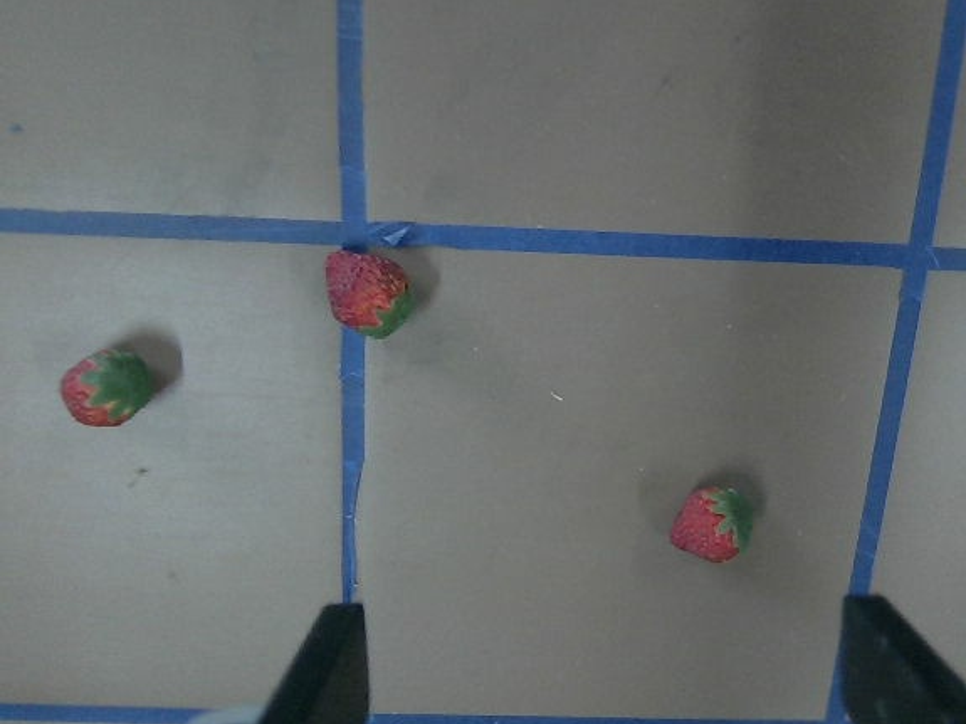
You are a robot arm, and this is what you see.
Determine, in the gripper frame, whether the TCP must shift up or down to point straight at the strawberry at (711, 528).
down

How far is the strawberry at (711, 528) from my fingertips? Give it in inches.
7.1

